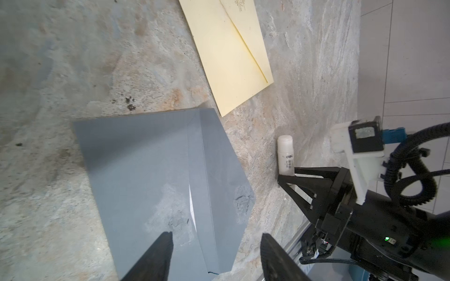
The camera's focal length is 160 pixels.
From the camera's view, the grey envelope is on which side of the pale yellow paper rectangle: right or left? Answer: left
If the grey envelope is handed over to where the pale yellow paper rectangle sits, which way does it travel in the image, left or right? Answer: right
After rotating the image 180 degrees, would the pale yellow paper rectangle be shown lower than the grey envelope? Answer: yes
